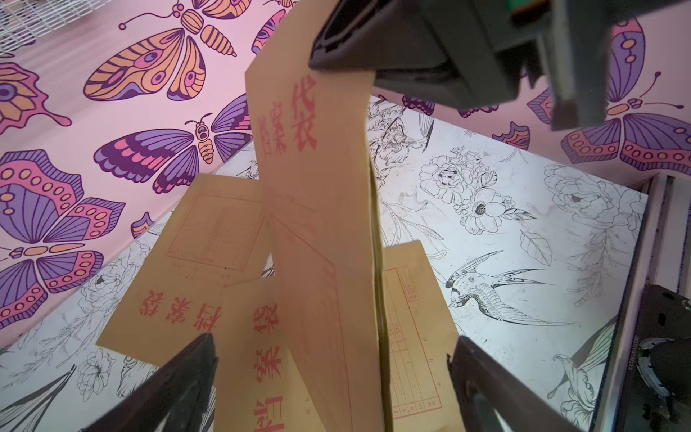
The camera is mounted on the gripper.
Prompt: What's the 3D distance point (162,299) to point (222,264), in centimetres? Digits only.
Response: 10.7

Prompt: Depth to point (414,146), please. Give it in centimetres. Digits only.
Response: 52.8

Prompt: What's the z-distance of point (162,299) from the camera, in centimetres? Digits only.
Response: 41.4

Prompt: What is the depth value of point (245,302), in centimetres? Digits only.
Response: 39.3

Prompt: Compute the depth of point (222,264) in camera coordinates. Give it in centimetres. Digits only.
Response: 43.7

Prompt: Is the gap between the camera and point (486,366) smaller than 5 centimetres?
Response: No

